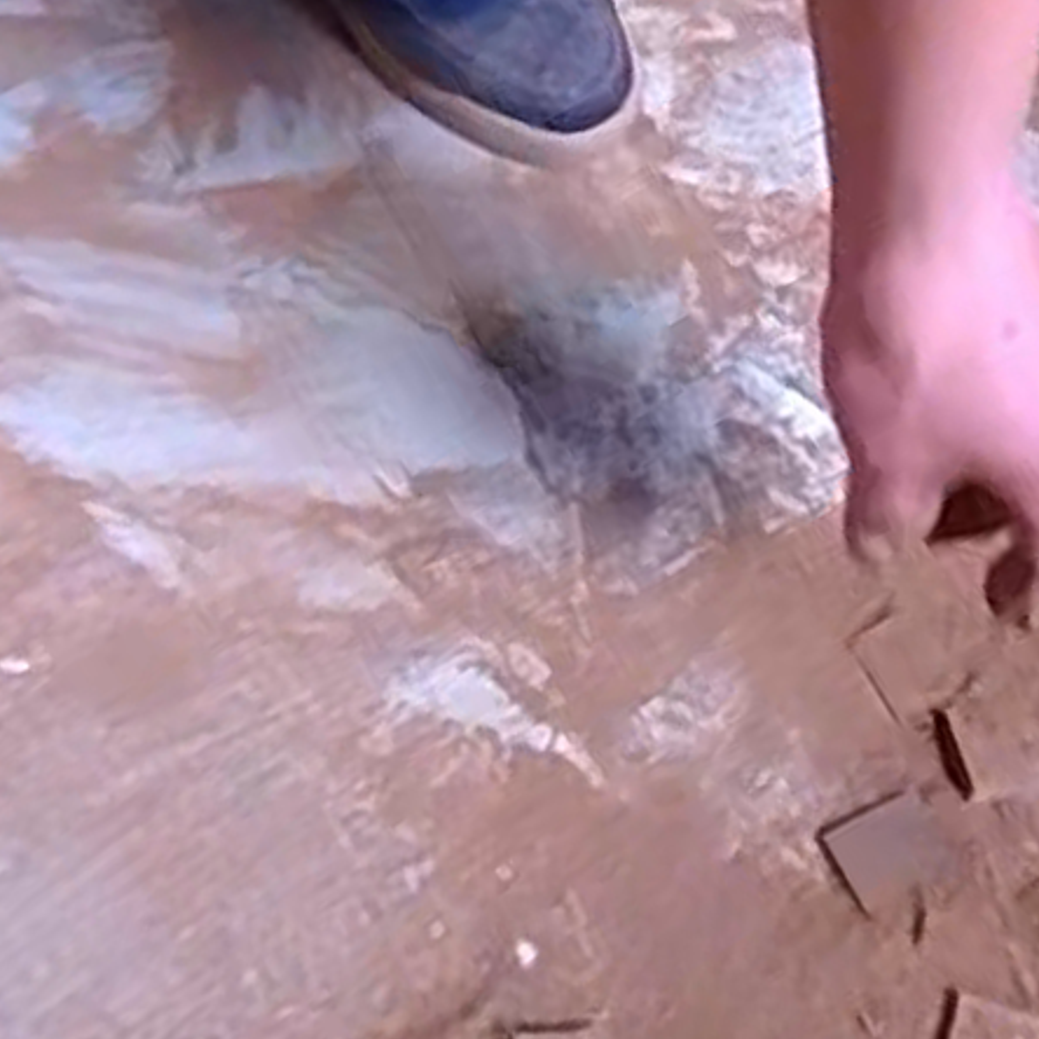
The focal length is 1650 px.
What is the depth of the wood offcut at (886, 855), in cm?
55.1
